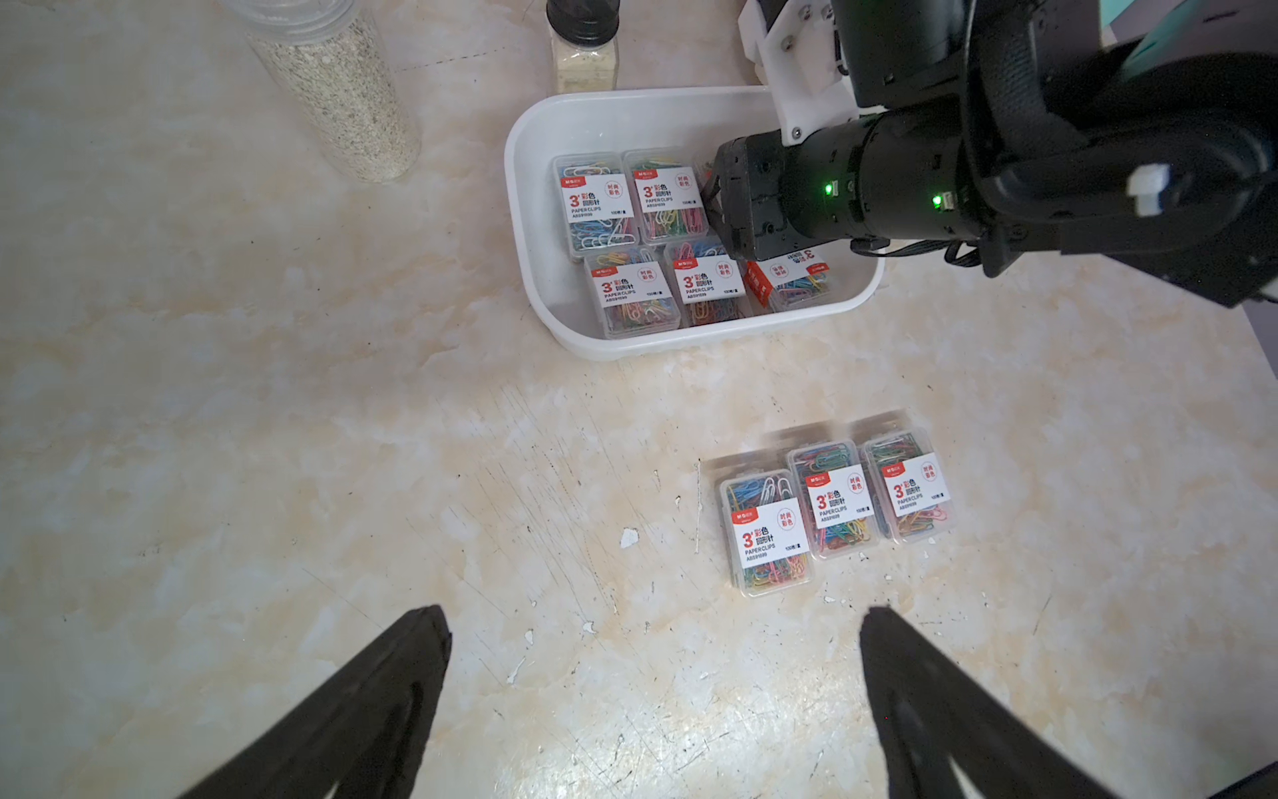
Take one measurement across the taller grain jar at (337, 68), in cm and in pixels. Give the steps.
Physical span ≈ 5.3 cm
Edges: (296, 99), (376, 41)
Span in pixels = √((376 - 296)² + (99 - 41)²) = 99 px
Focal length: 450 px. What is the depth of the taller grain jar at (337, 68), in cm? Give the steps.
Depth = focal length × physical span / span in pixels = 450 × 5.3 / 99 = 24.1 cm
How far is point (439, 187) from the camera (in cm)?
32.4
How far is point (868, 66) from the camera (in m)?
0.18
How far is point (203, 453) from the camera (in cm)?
26.1
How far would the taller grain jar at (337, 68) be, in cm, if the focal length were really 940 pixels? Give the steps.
Depth = focal length × physical span / span in pixels = 940 × 5.3 / 99 = 50.3 cm
